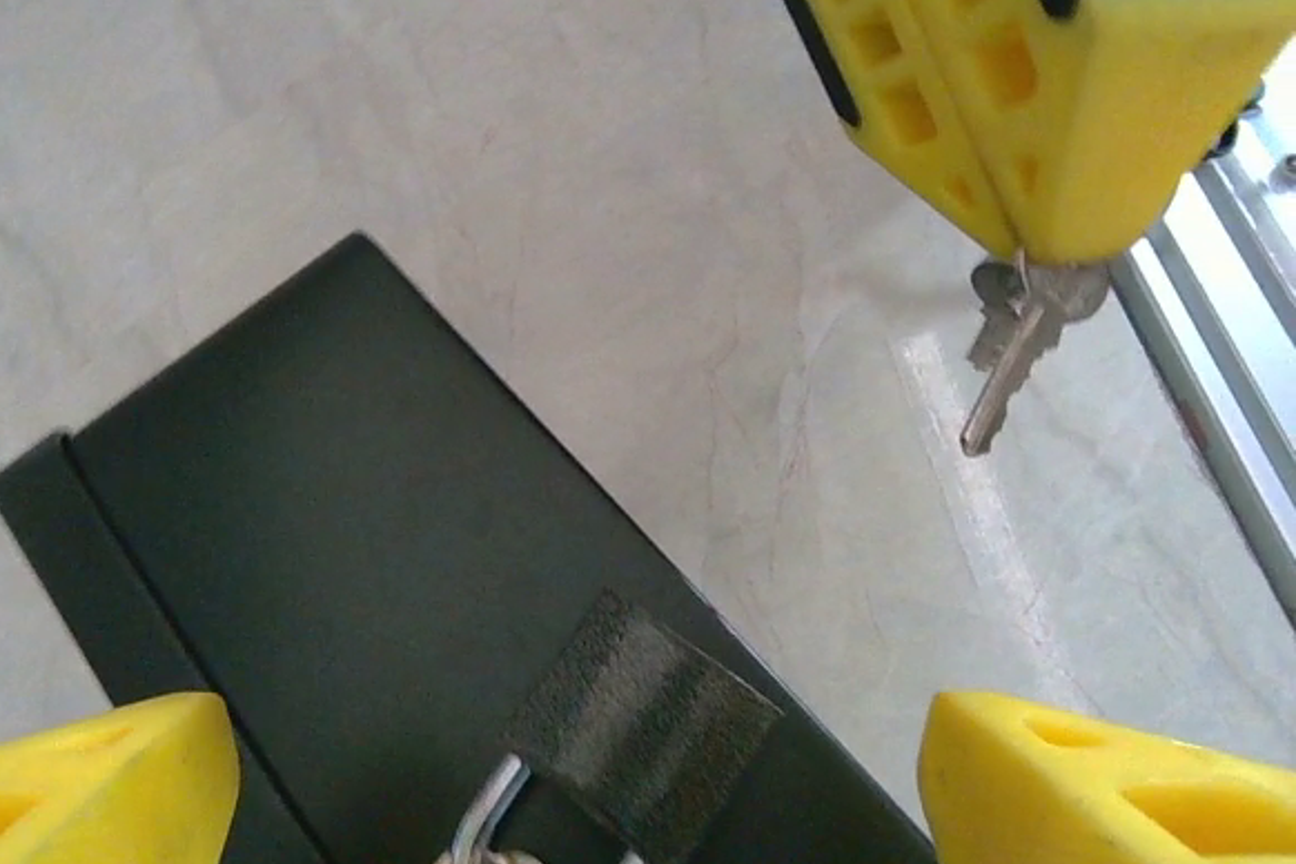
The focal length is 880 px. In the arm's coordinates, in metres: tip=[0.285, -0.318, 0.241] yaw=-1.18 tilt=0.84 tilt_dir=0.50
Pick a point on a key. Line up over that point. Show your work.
Key: at (1009, 332)
Going straight down, the gripper lands at: (606, 746)
Offset right in the picture ≈ 0.060 m
Offset up in the picture ≈ 0.054 m
Picture right, in the arm's axes = (cos(yaw), sin(yaw)) = (cos(-1.18), sin(-1.18)) = (0.381, -0.925)
Picture up, in the arm's axes = (-sin(yaw), cos(yaw)) = (0.925, 0.381)
Move = offset right × picture right + offset up × picture up = 0.060 × (0.381, -0.925) + 0.054 × (0.925, 0.381) = (0.073, -0.035) m
Target = tip + move = (0.285, -0.318) + (0.073, -0.035) = (0.358, -0.353) m
Length of the move = √(0.073² + (-0.035)²) = 0.081 m
Lined up to begin with (within 0.02 m)? 0.081 ≥ 0.02, so no
